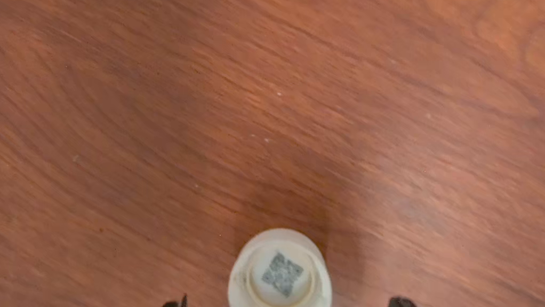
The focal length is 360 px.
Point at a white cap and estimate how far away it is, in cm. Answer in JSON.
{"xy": [280, 286], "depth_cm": 10.9}
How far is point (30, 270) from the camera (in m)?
0.119
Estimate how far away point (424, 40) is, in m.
0.113
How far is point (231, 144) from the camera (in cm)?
11.5
